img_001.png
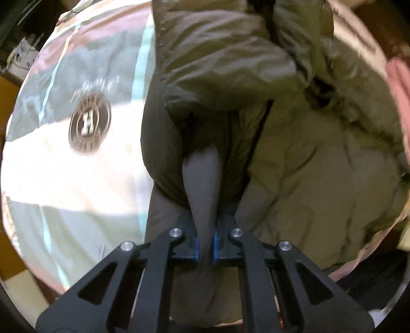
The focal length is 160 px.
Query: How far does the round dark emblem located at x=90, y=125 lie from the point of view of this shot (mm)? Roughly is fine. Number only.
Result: 157
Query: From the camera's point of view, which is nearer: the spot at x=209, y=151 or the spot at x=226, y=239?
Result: spot at x=226, y=239
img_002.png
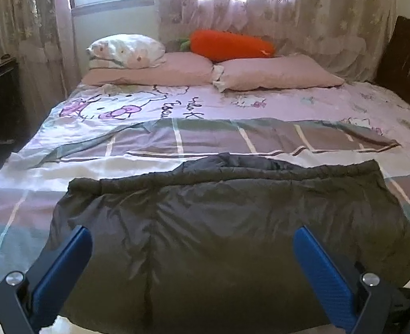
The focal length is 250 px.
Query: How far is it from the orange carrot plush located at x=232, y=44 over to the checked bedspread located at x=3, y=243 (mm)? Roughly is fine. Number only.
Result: 1374
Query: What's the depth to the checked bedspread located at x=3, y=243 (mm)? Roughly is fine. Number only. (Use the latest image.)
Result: 379
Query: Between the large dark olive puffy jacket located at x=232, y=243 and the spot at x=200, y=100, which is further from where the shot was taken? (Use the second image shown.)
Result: spot at x=200, y=100
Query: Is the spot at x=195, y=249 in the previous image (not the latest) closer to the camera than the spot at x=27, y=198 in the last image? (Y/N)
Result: Y
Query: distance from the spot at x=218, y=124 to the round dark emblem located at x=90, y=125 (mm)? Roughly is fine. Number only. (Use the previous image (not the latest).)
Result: 163
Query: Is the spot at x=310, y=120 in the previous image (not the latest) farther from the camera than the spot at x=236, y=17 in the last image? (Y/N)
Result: N
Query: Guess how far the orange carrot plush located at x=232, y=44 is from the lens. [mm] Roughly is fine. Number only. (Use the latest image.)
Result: 1268
